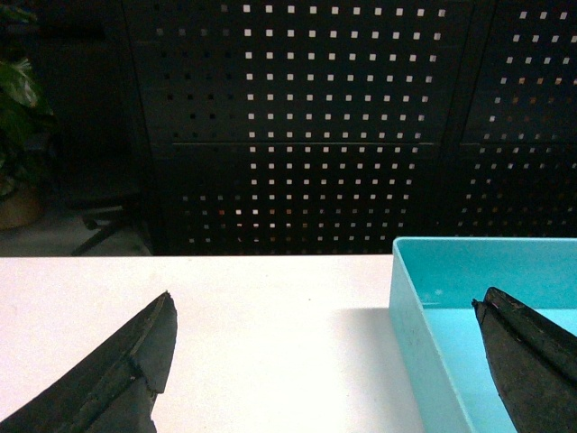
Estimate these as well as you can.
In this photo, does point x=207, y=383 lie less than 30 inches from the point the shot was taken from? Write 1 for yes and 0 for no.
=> 1
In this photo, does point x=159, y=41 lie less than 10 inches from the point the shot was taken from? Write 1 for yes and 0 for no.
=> 0
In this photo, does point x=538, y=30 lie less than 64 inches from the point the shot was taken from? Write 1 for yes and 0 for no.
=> 1
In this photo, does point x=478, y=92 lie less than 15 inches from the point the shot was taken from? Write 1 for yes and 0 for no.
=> 0
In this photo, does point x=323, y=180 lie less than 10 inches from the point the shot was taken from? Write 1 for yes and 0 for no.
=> 0
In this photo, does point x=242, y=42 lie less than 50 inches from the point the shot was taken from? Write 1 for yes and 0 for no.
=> 1
